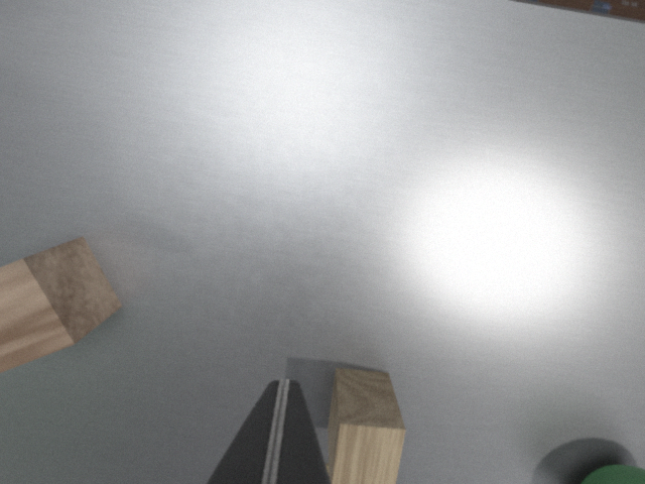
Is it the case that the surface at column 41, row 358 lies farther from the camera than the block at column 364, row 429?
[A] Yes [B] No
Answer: A
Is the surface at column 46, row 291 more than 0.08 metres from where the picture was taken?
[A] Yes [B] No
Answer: A
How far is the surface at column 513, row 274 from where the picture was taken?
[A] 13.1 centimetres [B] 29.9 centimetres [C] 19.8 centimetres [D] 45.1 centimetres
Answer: C
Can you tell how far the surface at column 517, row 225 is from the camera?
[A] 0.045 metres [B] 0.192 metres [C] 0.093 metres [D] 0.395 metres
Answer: B
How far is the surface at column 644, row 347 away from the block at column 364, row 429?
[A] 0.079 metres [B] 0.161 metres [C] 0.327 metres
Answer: B
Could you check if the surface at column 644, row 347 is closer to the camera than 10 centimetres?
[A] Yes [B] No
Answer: B
